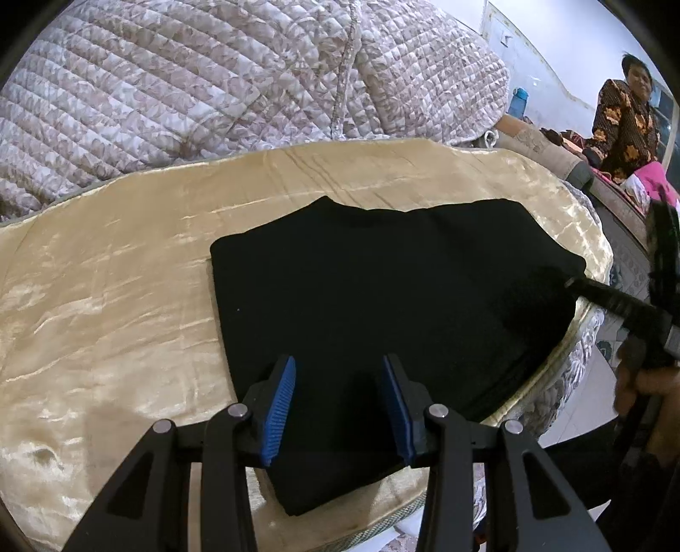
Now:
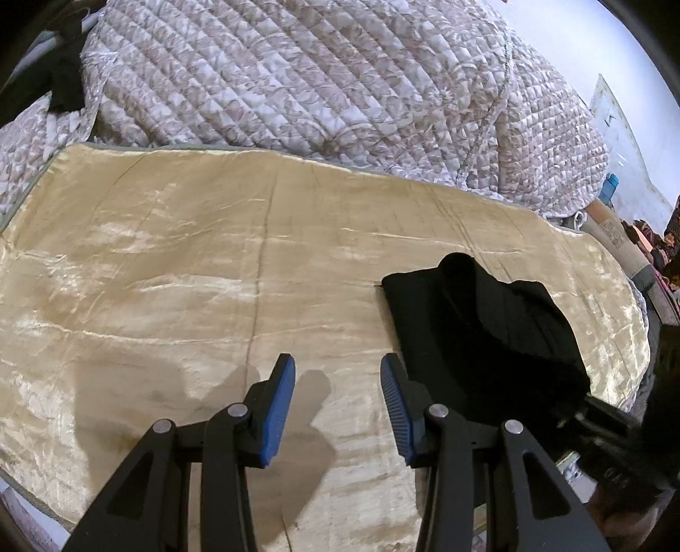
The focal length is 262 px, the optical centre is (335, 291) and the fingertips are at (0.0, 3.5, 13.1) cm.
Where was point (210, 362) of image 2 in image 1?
[69, 373]
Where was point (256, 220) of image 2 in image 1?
[107, 240]
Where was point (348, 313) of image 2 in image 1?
[169, 295]
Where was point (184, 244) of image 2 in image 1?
[60, 283]
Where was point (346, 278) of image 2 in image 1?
[175, 263]
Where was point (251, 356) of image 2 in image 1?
[94, 359]
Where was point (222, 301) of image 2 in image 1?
[78, 320]
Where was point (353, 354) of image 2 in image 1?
[168, 333]
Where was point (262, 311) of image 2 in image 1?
[103, 318]
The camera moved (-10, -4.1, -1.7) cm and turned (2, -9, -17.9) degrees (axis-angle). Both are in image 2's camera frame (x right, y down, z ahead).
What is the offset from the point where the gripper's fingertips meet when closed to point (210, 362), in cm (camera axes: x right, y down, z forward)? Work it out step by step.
Same point in image 1: (69, 373)
Lens distortion: too large to triangulate
Estimated depth ≈ 15.0 cm
Right of the camera ≈ -8.1 cm
Down from the camera ≈ 4.6 cm
Offset = (right, down, depth) - fingertips = (-8.1, 4.6, 15.0) - (0.0, 3.5, 13.1) = (-8.1, 1.1, 1.9) cm
Is that point where the fingertips would close? no
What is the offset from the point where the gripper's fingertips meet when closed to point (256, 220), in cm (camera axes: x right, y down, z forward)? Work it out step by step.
Same point in image 1: (107, 240)
Lens distortion: too large to triangulate
Estimated depth ≈ 24.8 cm
Right of the camera ≈ -8.0 cm
Down from the camera ≈ -7.1 cm
Offset = (right, down, depth) - fingertips = (-8.0, -7.1, 24.8) - (0.0, 3.5, 13.1) = (-8.0, -10.6, 11.7) cm
Is that point where the fingertips would close? no
